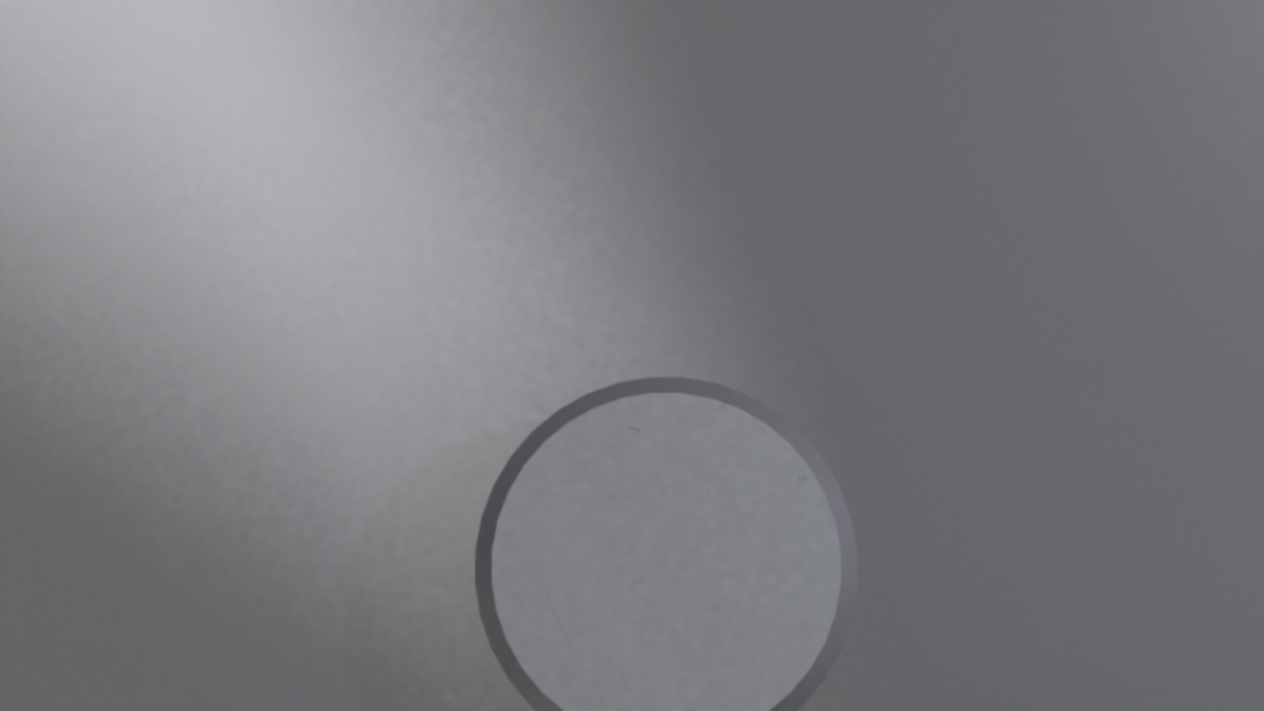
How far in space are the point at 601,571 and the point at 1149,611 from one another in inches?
5.20

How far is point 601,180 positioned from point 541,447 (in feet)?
0.253

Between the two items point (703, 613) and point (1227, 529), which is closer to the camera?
point (703, 613)

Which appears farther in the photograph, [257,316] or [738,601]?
[257,316]

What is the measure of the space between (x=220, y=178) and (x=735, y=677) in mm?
174

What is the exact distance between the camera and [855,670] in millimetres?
527

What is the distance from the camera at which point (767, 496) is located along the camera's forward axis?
497 mm

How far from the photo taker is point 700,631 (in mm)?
494

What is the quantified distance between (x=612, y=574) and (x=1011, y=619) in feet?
0.326

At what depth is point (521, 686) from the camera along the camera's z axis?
0.496 m

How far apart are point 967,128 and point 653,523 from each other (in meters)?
0.127

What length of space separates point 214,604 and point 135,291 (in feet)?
0.254

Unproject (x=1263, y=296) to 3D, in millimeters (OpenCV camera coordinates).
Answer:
(150, -14, 536)

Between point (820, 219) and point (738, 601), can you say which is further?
point (820, 219)

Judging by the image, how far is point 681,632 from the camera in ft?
1.621

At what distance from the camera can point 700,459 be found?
0.499 meters

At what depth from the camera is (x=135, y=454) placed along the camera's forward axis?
1.760ft

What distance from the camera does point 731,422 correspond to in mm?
500

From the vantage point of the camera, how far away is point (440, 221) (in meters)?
0.542

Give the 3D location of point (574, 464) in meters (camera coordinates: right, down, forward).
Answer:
(-0.013, 0.024, 0.499)

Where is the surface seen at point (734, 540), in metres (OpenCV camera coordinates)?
(0.022, 0.041, 0.496)
